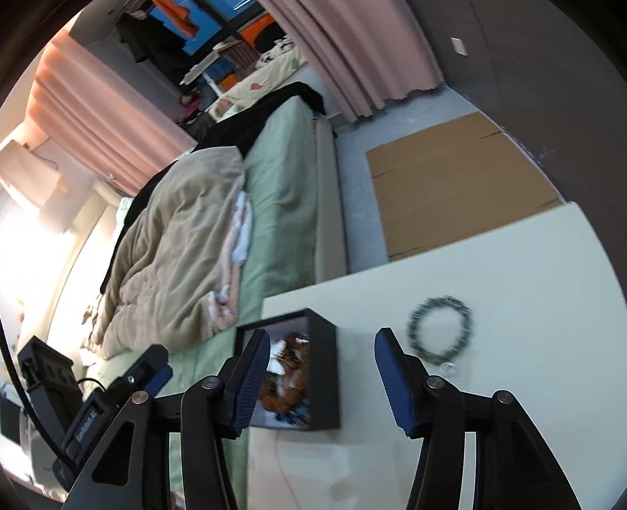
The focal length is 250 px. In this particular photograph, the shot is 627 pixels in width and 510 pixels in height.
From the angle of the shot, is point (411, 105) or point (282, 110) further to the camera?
point (411, 105)

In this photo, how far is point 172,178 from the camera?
1.977 feet

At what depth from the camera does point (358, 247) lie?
2.991 feet

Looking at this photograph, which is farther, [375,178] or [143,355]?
[375,178]

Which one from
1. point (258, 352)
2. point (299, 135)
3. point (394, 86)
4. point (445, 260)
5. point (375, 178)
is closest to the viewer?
point (258, 352)

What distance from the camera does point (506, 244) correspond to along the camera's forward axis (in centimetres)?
19.9

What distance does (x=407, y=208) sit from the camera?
87.0cm

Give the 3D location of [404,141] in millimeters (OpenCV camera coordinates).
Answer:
(446, -568, 1088)

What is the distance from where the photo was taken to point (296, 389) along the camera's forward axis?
220 millimetres

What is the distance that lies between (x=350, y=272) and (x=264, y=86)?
50.50 inches

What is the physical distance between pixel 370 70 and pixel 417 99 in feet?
1.16

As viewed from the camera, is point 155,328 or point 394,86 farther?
point 394,86

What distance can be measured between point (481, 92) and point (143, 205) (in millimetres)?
1483

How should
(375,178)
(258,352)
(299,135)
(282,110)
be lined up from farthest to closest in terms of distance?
(375,178), (282,110), (299,135), (258,352)

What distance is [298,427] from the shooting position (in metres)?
0.21

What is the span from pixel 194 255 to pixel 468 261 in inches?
18.93

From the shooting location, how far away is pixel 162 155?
1.58m

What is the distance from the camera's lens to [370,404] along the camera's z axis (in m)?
0.20

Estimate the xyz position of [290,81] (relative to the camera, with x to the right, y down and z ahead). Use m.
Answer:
(-0.152, -1.076, 1.270)

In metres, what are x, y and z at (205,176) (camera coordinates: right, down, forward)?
(-0.279, -0.205, 0.582)

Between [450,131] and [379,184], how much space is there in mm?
462

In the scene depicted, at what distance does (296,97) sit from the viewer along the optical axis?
1005mm

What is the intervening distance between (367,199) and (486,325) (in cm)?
89.7
